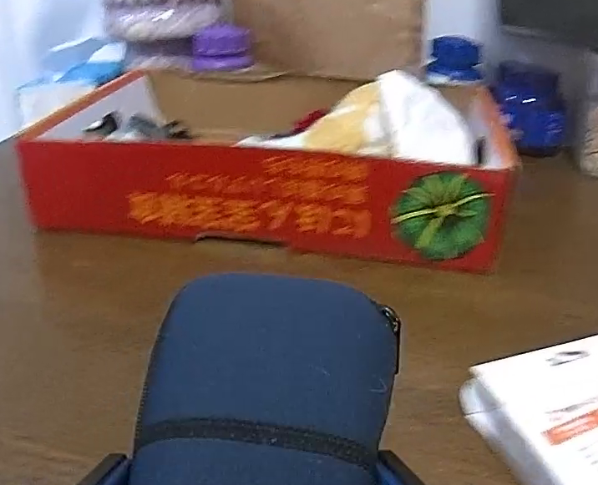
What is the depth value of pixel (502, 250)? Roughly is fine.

41 centimeters

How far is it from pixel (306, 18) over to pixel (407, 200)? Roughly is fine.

32 centimeters

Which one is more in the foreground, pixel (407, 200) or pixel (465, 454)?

pixel (465, 454)

